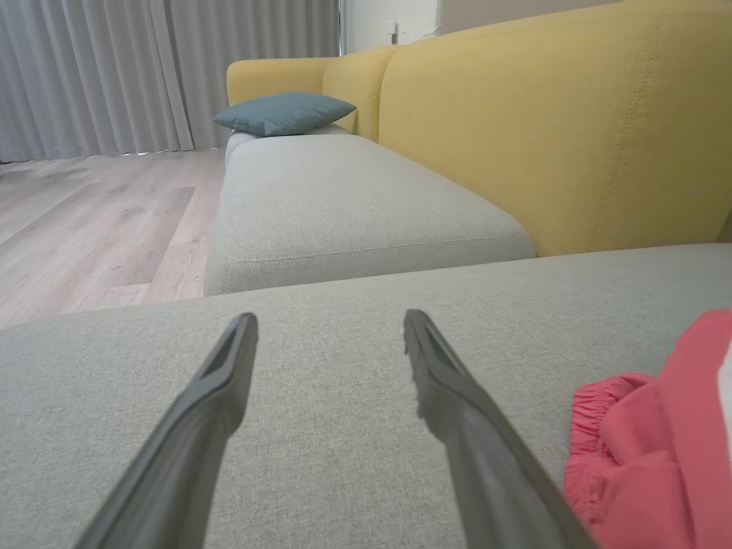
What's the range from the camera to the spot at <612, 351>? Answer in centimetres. 29.2 cm
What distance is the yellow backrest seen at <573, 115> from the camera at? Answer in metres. 0.623 m
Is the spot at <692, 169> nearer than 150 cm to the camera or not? yes
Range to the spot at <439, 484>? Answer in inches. 7.7 in
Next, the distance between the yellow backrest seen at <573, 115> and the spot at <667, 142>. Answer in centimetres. 13.4 cm
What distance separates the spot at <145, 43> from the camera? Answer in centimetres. 288.0 cm
